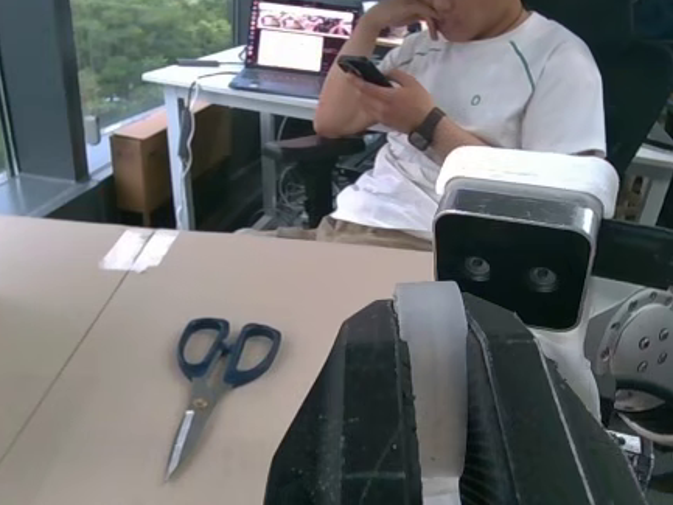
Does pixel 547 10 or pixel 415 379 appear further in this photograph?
pixel 547 10

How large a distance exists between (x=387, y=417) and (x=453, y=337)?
0.068 feet

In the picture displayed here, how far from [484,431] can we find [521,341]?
0.58 inches

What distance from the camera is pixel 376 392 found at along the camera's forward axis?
0.07 metres

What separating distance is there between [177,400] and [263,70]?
1.28 metres

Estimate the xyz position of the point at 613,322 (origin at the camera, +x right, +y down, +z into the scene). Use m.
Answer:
(0.105, 0.027, 0.229)

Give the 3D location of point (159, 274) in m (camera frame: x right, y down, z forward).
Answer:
(-0.163, 0.021, 0.577)

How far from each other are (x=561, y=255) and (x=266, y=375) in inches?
13.26

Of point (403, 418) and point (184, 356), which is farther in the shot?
point (184, 356)

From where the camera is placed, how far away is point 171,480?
36.2 centimetres

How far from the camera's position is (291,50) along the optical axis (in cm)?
157.2

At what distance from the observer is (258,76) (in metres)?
1.50

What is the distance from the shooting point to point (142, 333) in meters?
0.49

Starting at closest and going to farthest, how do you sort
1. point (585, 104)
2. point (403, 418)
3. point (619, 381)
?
point (403, 418), point (619, 381), point (585, 104)

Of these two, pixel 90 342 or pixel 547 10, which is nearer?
pixel 90 342

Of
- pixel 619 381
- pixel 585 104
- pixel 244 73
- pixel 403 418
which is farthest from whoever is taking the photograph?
pixel 244 73

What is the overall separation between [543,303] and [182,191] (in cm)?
142.1

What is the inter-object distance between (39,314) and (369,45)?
0.77m

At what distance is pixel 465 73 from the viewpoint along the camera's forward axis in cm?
101.3

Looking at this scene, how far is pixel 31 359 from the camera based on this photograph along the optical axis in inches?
17.53

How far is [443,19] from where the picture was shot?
1009 mm

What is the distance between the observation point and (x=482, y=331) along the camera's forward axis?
0.262 feet

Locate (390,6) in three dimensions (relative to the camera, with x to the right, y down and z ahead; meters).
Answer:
(0.093, -0.414, 1.055)
